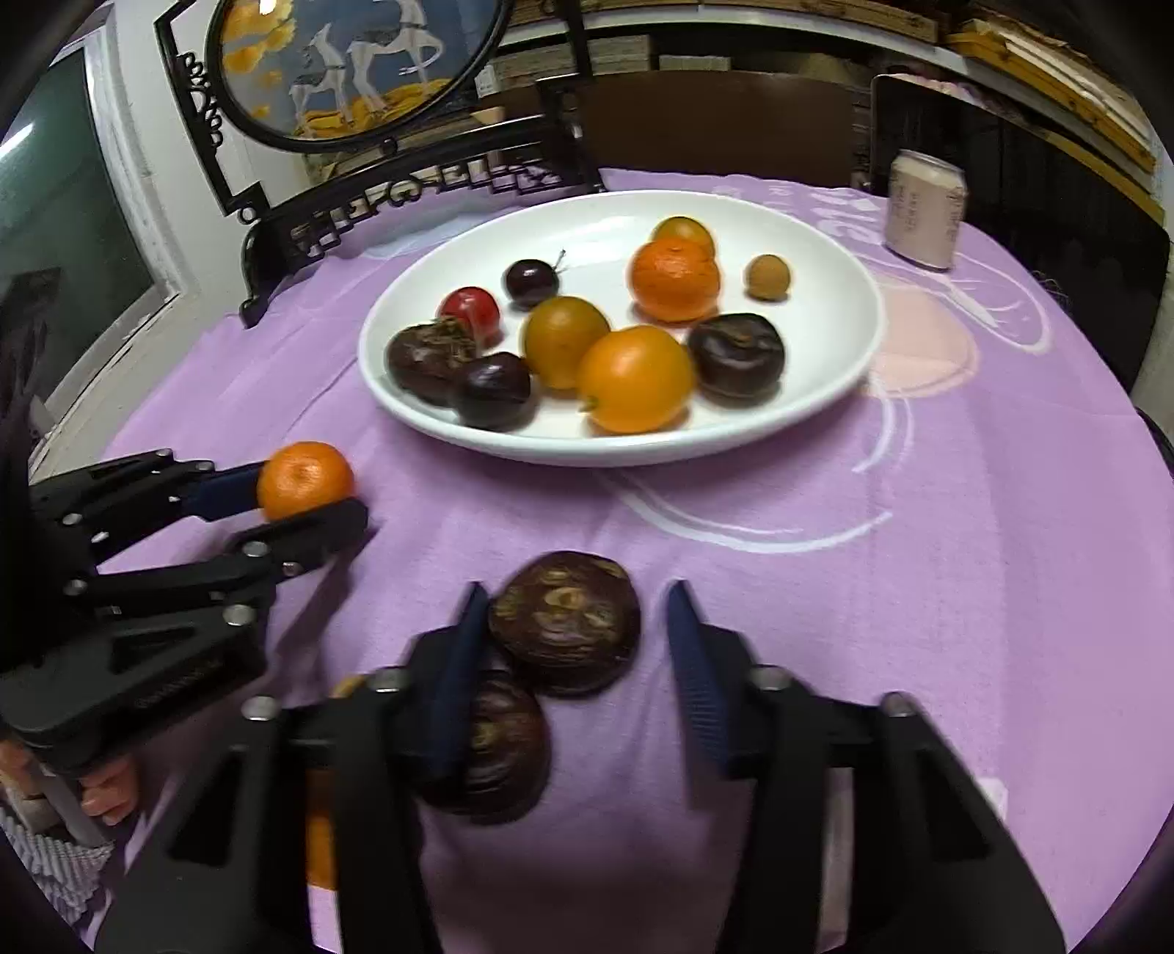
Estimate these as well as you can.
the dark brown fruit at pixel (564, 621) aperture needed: 1.5in
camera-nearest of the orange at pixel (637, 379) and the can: the orange
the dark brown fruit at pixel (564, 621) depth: 4.2in
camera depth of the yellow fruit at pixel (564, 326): 6.2in
